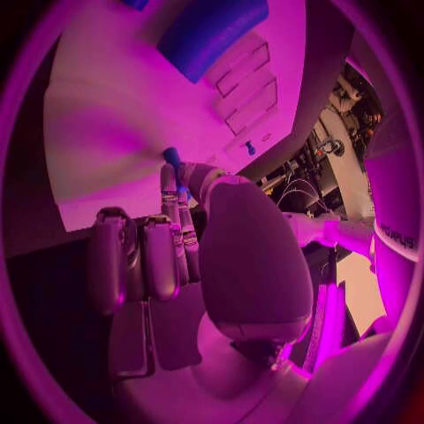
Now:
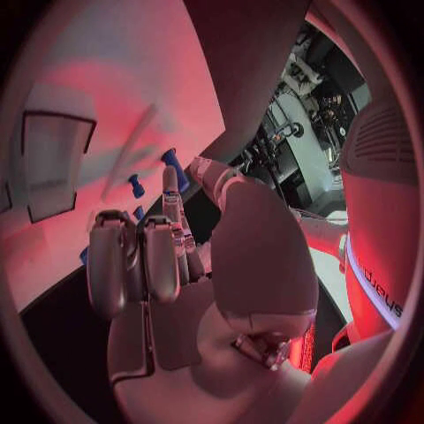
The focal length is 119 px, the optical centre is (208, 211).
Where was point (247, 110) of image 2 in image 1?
[305, 122]
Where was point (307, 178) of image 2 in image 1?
[346, 201]
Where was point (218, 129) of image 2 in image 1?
[288, 131]
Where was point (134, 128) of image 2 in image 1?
[267, 113]
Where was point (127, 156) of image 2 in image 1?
[256, 126]
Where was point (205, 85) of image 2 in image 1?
[295, 103]
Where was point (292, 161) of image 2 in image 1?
[332, 178]
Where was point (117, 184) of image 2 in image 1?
[240, 142]
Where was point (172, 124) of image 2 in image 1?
[276, 119]
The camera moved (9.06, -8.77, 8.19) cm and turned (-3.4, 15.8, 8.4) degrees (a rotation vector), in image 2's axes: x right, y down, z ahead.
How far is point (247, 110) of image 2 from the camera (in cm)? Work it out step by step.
Same point in image 1: (305, 122)
Lens distortion: too large to triangulate
Estimated depth ~ 20.3 cm
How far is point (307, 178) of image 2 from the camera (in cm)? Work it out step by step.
Same point in image 1: (346, 201)
Lens distortion: too large to triangulate
Estimated depth ~ 220.7 cm
